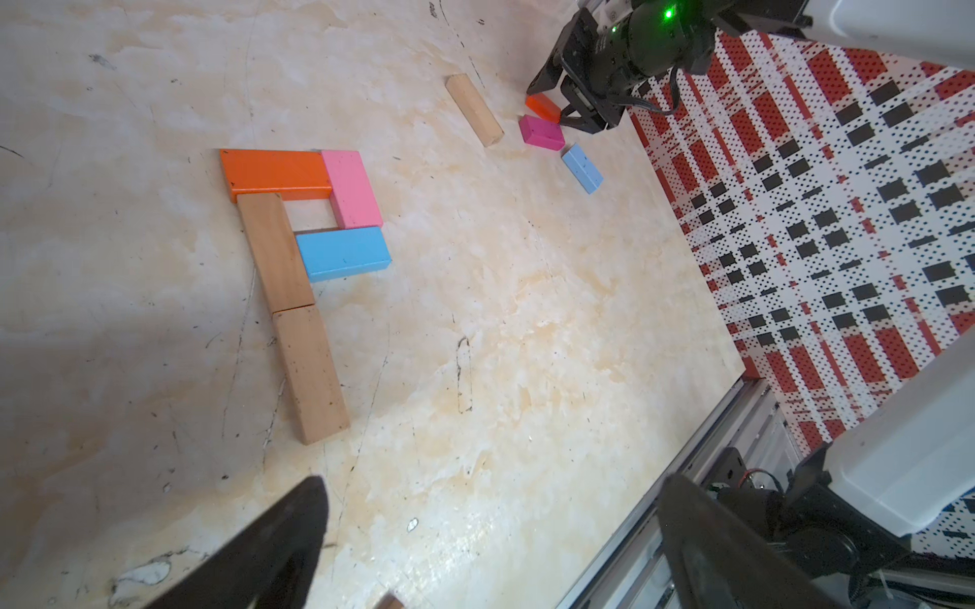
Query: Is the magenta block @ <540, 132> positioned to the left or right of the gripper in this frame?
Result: right
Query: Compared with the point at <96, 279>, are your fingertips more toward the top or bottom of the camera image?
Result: bottom
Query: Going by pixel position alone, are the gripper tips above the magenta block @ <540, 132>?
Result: no
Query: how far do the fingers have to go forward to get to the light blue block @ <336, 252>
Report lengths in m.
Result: 0.162 meters
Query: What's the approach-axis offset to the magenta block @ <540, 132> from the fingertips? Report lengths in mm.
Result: 397 millimeters
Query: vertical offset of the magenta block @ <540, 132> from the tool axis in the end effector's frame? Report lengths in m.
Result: up 0.072 meters
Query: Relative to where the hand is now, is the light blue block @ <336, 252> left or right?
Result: left
